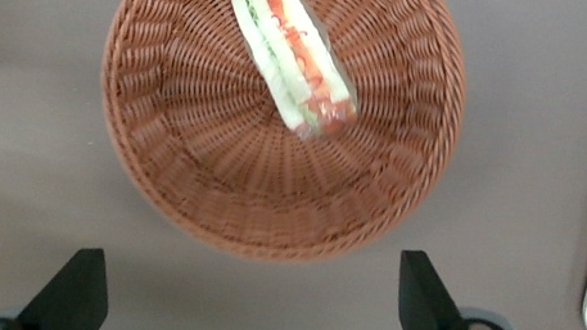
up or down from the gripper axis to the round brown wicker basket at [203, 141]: down
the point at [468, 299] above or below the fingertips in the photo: below
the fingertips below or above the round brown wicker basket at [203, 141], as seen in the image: below
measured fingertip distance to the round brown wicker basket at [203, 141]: 30.1 cm
